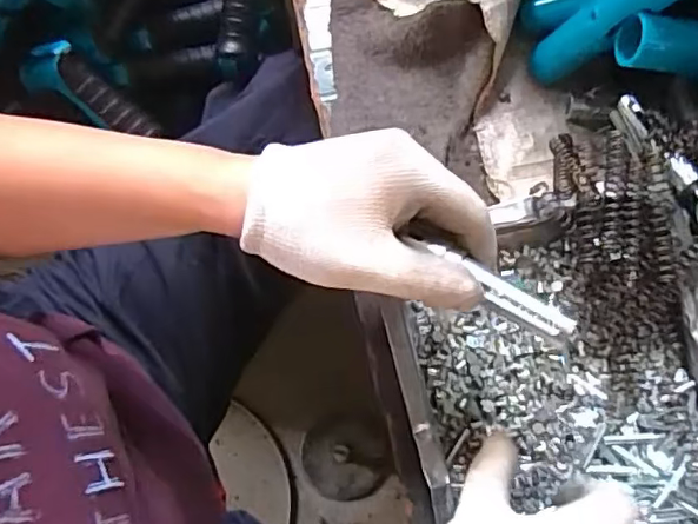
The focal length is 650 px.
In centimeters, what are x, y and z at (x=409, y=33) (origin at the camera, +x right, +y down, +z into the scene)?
(4.1, -15.5, 44.0)

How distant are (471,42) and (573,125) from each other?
8.9cm

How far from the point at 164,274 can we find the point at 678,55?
40.7cm

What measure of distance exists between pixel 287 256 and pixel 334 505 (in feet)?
2.285

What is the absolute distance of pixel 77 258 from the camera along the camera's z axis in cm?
56.4

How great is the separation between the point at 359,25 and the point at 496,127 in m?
0.121

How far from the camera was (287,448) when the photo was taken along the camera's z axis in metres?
0.952

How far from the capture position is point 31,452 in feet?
0.924

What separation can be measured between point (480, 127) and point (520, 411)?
0.187 metres

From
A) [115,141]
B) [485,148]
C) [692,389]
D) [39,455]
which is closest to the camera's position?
[39,455]

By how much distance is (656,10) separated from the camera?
0.354 m

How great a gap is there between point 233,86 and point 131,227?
0.278 m

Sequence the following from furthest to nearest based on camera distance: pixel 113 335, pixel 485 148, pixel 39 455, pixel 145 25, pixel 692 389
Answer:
pixel 145 25, pixel 113 335, pixel 485 148, pixel 692 389, pixel 39 455

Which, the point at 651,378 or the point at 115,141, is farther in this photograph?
the point at 651,378

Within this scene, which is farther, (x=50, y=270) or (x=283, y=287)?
(x=283, y=287)

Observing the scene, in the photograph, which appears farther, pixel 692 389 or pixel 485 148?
pixel 485 148

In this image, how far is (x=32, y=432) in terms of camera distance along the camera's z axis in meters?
0.286

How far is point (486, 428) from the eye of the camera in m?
0.380

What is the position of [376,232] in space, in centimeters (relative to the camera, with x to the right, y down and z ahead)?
(1.3, -1.3, 29.1)

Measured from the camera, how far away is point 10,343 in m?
0.313

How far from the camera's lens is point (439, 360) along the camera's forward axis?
0.389m

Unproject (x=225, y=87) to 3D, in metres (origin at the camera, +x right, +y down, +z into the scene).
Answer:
(-0.108, -0.153, 0.580)

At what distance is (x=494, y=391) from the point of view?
38.5 cm
